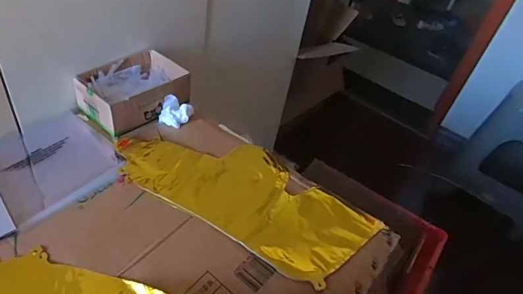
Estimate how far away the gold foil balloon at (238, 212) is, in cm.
61.5
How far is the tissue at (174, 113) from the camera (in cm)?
72.2
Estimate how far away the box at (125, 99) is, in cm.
73.5
